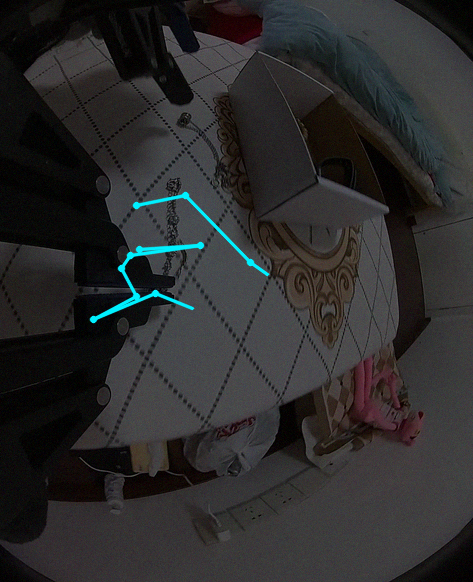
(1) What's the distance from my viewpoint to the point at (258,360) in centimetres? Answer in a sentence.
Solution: From where the picture was taken, the point at (258,360) is about 16.5 centimetres away.
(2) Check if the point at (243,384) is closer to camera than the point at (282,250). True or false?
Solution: true
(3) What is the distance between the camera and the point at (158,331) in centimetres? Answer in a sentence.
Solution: As far as I can tell, the point at (158,331) is 13.5 centimetres from the camera.
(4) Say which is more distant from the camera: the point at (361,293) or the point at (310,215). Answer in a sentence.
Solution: Measured from the camera, the farther of the point at (361,293) and the point at (310,215) is the point at (361,293).
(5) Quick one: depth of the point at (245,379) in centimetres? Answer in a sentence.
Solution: The estimated depth of the point at (245,379) from the camera is 15.8 centimetres.
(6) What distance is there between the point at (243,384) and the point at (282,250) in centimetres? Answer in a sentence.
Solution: As the crow flies, the point at (243,384) to the point at (282,250) is 11.4 centimetres.
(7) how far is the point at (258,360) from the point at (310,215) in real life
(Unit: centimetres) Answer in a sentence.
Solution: The 3D distance between the point at (310,215) and the point at (258,360) comes to 12.7 centimetres.
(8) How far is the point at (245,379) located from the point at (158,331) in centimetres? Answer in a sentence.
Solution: The distance of the point at (245,379) from the point at (158,331) is about 7.3 centimetres.
